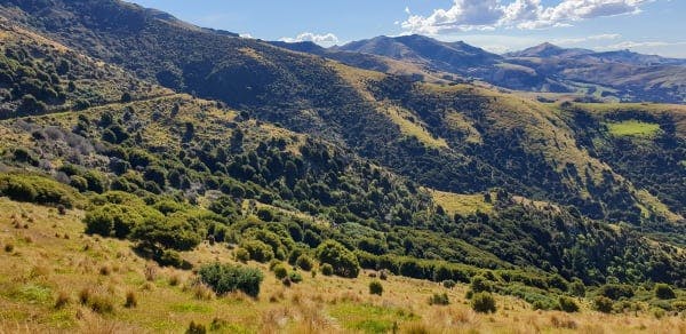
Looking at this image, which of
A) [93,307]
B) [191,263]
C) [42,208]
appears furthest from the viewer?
[42,208]

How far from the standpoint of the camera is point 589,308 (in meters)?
42.6

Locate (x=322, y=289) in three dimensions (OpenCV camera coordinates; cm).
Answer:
(-122, 748, 3066)

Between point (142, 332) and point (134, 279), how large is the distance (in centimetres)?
1209

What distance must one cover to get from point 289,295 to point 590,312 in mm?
19978

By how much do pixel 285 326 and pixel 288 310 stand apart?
3.36 meters

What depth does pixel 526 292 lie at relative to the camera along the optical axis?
180 feet

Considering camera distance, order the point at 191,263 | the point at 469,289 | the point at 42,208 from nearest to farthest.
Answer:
the point at 191,263 < the point at 42,208 < the point at 469,289

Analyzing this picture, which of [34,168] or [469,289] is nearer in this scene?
[469,289]

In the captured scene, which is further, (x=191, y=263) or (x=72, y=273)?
(x=191, y=263)

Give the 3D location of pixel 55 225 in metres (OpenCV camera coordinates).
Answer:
(-19.15, 3.92, 33.56)

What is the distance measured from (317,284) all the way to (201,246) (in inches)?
473

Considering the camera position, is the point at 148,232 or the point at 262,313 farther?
the point at 148,232

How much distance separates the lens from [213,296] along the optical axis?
63.3 feet

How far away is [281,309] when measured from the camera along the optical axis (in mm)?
15602

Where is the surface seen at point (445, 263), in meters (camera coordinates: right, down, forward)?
(15.84, 14.95, 78.00)

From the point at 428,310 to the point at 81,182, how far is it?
2361 inches

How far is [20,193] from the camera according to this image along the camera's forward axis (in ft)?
136

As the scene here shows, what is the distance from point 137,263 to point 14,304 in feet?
50.2

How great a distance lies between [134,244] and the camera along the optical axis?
1388 inches

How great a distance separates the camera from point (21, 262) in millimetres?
20484

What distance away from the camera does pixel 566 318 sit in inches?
764

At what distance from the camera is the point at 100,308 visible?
1411 cm
